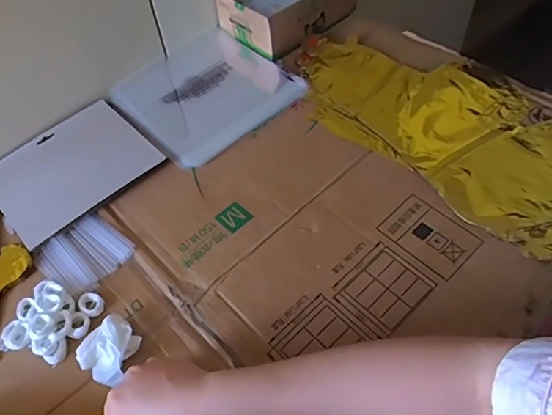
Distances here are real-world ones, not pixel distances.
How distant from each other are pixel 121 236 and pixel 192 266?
0.096 m

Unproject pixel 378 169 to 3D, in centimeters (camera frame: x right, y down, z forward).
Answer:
(12.3, -4.5, 58.4)

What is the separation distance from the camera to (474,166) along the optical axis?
0.579 m

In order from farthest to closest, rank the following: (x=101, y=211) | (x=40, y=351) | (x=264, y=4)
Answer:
1. (x=264, y=4)
2. (x=101, y=211)
3. (x=40, y=351)

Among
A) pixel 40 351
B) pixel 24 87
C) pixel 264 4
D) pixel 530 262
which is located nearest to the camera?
pixel 40 351

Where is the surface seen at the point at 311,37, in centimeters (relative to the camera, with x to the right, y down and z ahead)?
(5.5, -26.5, 75.4)

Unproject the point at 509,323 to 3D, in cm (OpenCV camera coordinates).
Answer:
(22.3, 11.1, 47.0)

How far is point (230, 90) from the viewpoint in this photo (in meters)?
0.818

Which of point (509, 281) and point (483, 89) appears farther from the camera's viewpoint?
point (483, 89)

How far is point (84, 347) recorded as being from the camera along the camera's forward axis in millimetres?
447

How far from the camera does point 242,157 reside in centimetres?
60.8

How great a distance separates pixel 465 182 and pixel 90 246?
17.27 inches

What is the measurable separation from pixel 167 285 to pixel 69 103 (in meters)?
0.338

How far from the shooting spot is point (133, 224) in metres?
0.555

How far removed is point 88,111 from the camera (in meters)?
0.660

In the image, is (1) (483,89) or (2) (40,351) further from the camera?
(1) (483,89)

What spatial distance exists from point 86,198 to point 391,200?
366mm

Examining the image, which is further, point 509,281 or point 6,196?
point 6,196

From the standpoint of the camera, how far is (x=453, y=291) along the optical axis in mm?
492

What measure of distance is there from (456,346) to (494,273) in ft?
0.580

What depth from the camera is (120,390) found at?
1.250ft

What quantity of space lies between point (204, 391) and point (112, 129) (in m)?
0.404

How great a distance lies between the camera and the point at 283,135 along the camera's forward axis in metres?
0.627
